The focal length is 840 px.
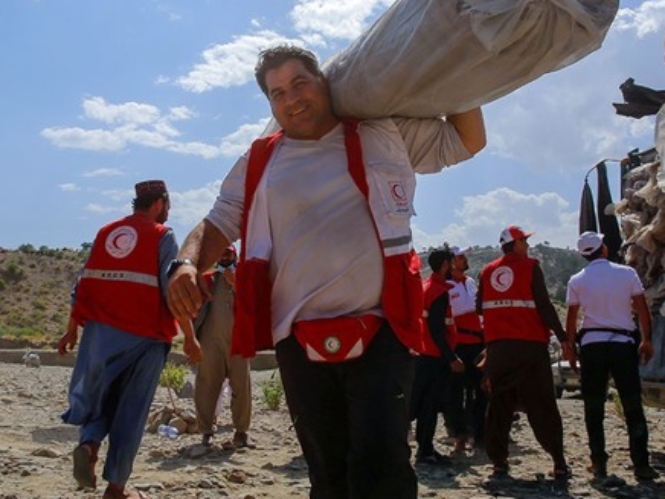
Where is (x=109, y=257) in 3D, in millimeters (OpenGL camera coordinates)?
(-1351, -47, -5032)

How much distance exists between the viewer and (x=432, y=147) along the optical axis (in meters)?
2.97

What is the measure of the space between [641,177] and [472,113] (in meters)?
5.32

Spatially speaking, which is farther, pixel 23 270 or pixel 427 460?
pixel 23 270

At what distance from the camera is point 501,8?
7.86 ft

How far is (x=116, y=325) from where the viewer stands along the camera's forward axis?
16.2 ft

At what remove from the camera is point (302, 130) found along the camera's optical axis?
2865 millimetres

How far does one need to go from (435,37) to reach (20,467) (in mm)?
4756

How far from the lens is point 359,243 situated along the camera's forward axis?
8.91 feet

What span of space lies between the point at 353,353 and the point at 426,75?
883 mm

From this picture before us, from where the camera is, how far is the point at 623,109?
741cm

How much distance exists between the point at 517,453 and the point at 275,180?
574 cm

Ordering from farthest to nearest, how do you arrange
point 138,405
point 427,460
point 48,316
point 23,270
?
point 23,270 > point 48,316 > point 427,460 > point 138,405

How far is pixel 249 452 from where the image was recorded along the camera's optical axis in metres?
7.26

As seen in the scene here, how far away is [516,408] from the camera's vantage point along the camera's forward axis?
21.8 ft

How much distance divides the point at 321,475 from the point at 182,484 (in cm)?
311

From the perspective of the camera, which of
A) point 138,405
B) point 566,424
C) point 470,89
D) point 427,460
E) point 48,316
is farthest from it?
point 48,316

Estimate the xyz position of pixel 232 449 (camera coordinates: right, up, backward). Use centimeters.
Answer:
(-87, -172, -734)

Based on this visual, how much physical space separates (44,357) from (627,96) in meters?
19.0

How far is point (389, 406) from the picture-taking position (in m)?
2.56

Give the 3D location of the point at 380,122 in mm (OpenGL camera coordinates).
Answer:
(162, 431, -2867)

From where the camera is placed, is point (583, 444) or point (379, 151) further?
point (583, 444)

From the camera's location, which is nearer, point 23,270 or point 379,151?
point 379,151
